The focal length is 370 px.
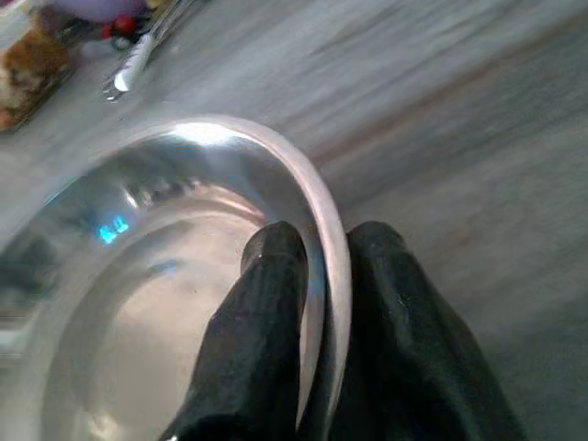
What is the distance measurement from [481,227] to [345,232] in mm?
33

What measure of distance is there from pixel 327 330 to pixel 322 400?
12mm

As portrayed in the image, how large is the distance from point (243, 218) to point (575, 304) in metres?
0.107

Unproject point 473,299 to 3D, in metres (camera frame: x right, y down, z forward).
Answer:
(0.038, 0.018, 0.077)

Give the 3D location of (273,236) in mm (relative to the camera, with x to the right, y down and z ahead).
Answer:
(-5, 5, 90)

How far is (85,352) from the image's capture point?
0.146m

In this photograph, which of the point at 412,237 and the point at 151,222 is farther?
the point at 151,222

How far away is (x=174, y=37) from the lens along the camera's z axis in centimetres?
27.8

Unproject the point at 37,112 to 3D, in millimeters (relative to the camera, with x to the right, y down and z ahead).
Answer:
(-230, -92, 331)

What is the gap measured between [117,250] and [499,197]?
148mm

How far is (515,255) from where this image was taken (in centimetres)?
8.2

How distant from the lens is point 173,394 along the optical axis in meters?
0.122

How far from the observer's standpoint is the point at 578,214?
82 millimetres

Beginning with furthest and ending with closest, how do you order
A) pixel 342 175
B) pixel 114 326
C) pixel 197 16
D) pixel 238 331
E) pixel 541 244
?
1. pixel 197 16
2. pixel 114 326
3. pixel 342 175
4. pixel 541 244
5. pixel 238 331

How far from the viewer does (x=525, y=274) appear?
79 mm

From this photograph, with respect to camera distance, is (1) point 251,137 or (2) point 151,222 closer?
(1) point 251,137

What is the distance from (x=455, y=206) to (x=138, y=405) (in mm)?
120

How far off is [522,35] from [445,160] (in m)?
0.054

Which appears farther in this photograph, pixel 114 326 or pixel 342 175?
pixel 114 326

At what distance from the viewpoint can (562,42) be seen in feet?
0.364

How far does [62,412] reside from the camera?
0.132 meters

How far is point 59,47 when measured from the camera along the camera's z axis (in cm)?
37.3

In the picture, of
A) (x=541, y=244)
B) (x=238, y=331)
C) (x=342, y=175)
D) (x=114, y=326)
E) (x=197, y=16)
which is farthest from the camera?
(x=197, y=16)
